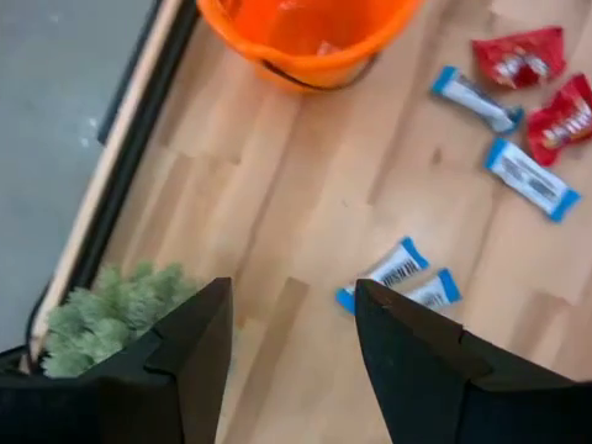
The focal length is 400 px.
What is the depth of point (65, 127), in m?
1.294
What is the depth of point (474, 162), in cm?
38.6
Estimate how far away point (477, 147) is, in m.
0.387
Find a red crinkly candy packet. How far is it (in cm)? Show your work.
Location: (519, 57)
Opposite edges: (480, 67), (562, 52)
Span in the image = sqrt((562 - 480)^2 + (67 - 52)^2) = 83 px
True span ≈ 7.7 cm
Distance from the camera = focal length * true span / span in the image = 400 * 7.7 / 83 = 37.1 cm
